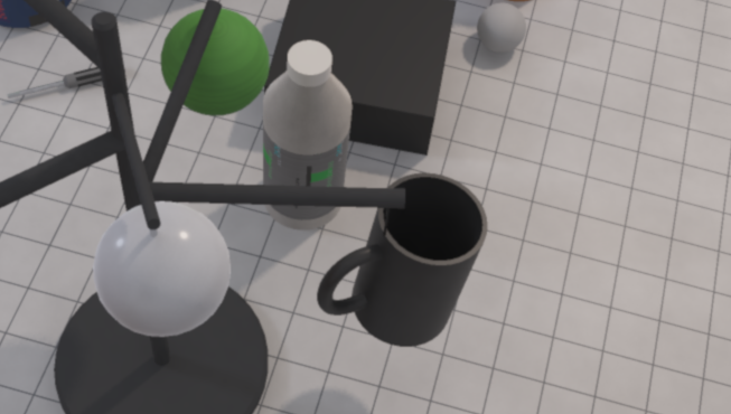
(1) Does the camera see the screwdriver at [66, 81] from a shorter distance than the ball at [221, 63]?
Solution: no
(2) Which object lies further away from the lens, point [227, 54] or point [200, 394]?
Solution: point [200, 394]
(3) Which one is closer up, the bottle at [306, 132] or point [418, 47]?
Solution: bottle at [306, 132]
(4) Depth reading at point [506, 0], in metres? Digits only.
Solution: 1.066
(5) is point [81, 94] behind point [397, 330] depth-wise
Solution: yes
(6) Distance from the bottle at [306, 132] to point [506, 0], in metres? Digits only.
Solution: 0.332
(7) How far off is point [177, 314] from whoever took this picture, in metres? Digits only.
Solution: 0.516
(8) How long would a straight line from the screwdriver at [66, 81] to the ball at [221, 63] be, in metres? Digits only.
Solution: 0.318
